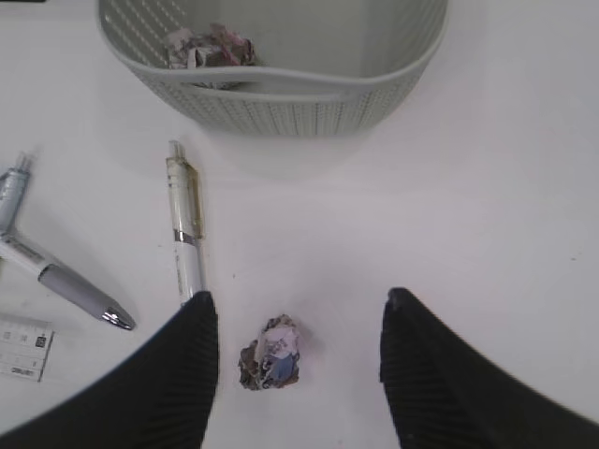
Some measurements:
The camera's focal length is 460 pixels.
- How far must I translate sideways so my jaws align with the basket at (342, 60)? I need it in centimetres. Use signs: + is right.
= 3.1
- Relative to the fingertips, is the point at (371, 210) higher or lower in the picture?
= higher
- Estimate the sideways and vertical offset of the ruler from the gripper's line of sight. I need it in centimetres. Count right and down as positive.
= [-14.0, 8.9]
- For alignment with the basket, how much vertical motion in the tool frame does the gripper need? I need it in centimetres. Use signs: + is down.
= -3.8
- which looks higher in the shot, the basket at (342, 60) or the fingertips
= the basket at (342, 60)
